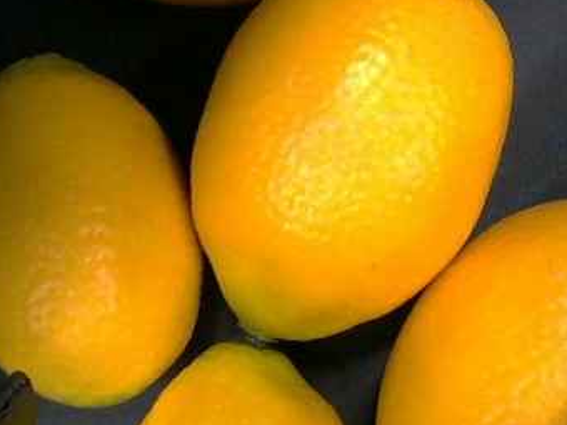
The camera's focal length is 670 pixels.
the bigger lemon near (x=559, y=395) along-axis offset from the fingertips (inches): 0.4
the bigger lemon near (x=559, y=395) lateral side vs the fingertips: right
